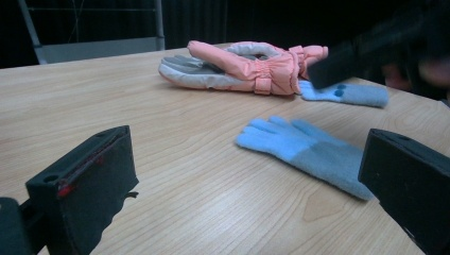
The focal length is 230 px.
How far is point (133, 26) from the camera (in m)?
1.482
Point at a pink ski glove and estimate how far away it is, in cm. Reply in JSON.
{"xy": [254, 66], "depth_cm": 32.3}
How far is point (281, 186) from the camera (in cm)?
18.1
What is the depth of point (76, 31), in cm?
135.0
